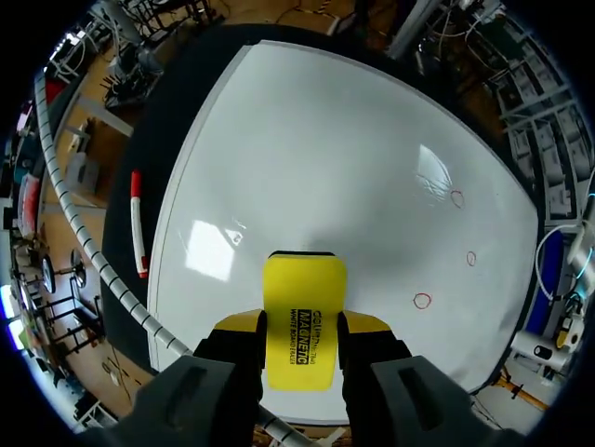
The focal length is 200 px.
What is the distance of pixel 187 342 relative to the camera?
19.7 cm

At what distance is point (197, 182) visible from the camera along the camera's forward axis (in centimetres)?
20.0

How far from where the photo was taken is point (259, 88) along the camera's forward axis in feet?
0.672

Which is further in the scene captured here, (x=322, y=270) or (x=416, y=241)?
(x=416, y=241)

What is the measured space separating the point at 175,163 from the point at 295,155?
0.153 metres

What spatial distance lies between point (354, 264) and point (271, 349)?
140mm

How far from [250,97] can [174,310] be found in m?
0.290

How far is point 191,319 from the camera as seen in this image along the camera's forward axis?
0.651ft

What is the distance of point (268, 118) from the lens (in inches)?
8.10

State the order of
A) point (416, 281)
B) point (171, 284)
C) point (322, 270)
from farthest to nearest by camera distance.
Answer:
point (416, 281) > point (171, 284) > point (322, 270)

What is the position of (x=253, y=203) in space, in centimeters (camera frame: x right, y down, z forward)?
(-5.3, -2.6, 20.5)

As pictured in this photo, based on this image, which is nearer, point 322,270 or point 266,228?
point 322,270

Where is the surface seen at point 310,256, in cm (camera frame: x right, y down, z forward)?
(0.4, 1.5, 10.3)

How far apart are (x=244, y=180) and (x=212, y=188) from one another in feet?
0.126

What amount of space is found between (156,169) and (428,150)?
0.375m

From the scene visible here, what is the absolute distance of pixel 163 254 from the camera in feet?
0.645

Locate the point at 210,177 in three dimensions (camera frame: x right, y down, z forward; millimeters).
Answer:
(-105, -58, 201)

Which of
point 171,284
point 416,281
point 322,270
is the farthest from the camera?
point 416,281

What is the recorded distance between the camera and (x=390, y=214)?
216mm

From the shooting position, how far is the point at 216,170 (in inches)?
7.95

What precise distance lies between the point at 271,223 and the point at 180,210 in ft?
0.368

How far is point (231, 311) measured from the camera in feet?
0.665

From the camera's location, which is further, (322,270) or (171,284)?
(171,284)
